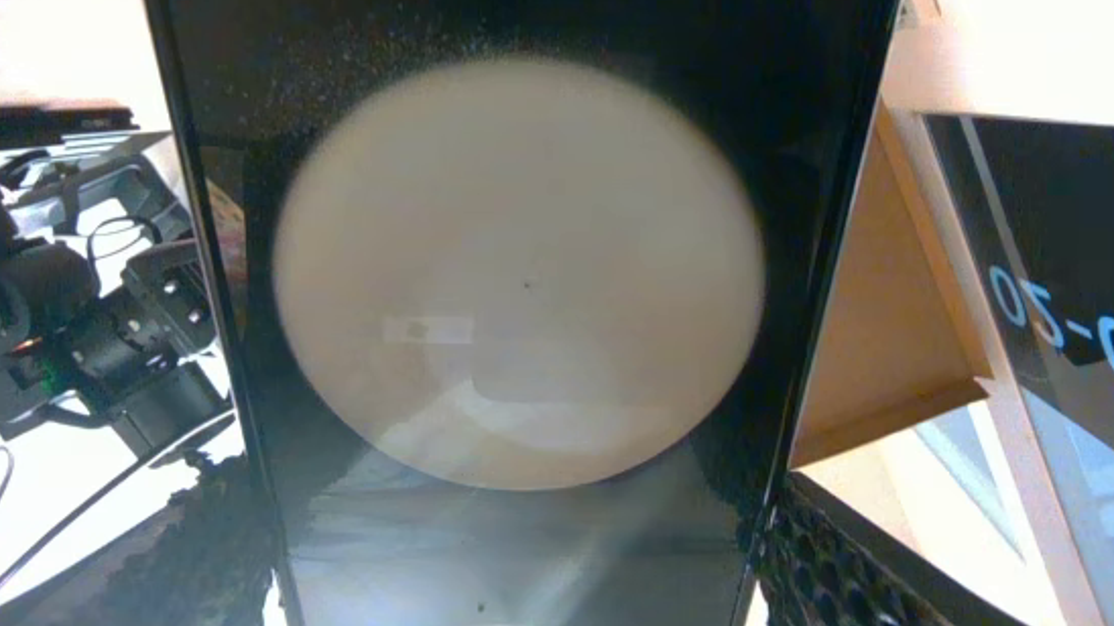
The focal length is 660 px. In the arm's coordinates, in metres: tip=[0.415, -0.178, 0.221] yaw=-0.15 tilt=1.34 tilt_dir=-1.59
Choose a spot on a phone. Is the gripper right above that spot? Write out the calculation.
Phone: at (527, 289)
Where the gripper would land: (521, 503)
Gap right in the image ≈ 0.017 m
Gap up in the image ≈ 0.014 m
Image right, in the arm's axes = (cos(yaw), sin(yaw)) = (cos(-0.15), sin(-0.15)) = (0.989, -0.149)
Image up, in the arm's axes = (-sin(yaw), cos(yaw)) = (0.149, 0.989)
Move = gap right × image right + gap up × image up = 0.017 × (0.989, -0.149) + 0.014 × (0.149, 0.989) = (0.019, 0.011) m
New position = tip + move = (0.415, -0.178) + (0.019, 0.011) = (0.434, -0.167) m
Length of the move = √(0.019² + 0.011²) = 0.022 m
Lined up (within 0.02 m)? 0.022 ≥ 0.02, so no
